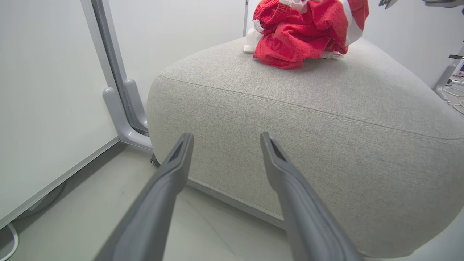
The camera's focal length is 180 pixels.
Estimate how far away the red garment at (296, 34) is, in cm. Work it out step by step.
Real span ≈ 15.5 cm
Edges: (262, 34), (361, 34)
Span in pixels = 361 − 262 = 99 px
Depth = focal length × real span ÷ span in pixels = 180 × 15.5 ÷ 99 = 28.2 cm
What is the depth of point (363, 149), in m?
0.220
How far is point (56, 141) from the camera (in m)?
0.418
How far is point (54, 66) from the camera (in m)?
0.380
